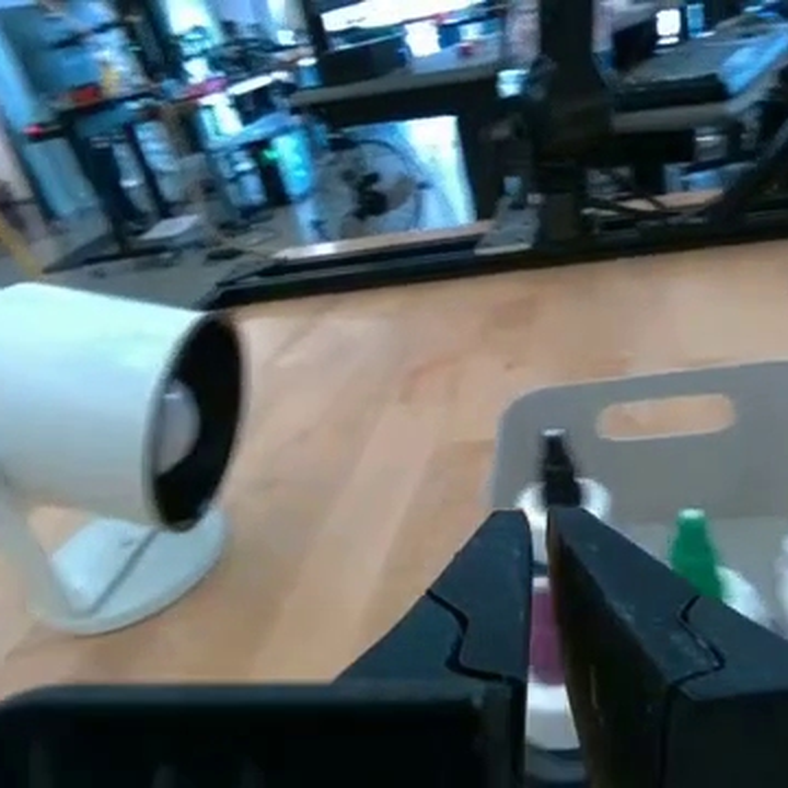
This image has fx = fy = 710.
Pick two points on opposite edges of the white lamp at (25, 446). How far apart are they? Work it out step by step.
Real span ≈ 12.9 cm
Edges: (12, 563), (44, 284)
Span in the image = √((44 - 12)² + (563 - 284)²) = 281 px
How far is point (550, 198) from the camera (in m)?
0.66
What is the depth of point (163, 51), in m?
4.32
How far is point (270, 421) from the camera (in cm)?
51.7
